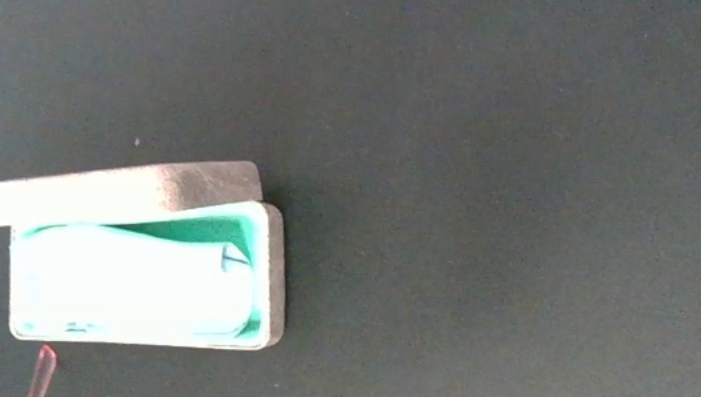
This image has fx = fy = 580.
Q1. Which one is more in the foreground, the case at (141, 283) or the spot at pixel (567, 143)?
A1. The spot at pixel (567, 143)

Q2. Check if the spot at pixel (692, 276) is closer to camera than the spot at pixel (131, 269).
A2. Yes

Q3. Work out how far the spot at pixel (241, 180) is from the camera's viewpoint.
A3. 24.0 centimeters

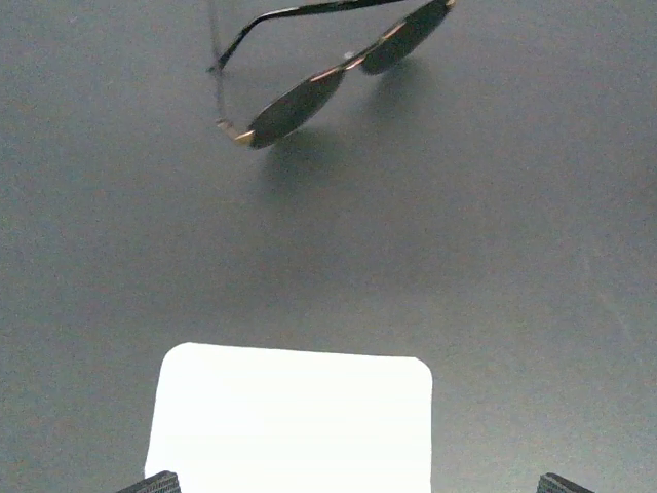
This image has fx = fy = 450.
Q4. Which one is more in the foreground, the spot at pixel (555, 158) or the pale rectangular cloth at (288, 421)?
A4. The pale rectangular cloth at (288, 421)

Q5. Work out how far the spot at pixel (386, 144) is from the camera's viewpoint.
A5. 26.3 centimeters

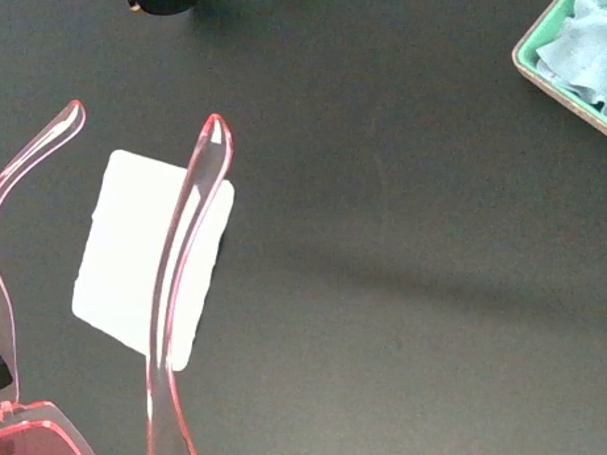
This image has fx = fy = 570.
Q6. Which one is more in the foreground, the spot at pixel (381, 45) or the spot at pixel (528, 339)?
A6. The spot at pixel (528, 339)

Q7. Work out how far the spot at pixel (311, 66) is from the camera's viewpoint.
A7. 37.8 centimeters

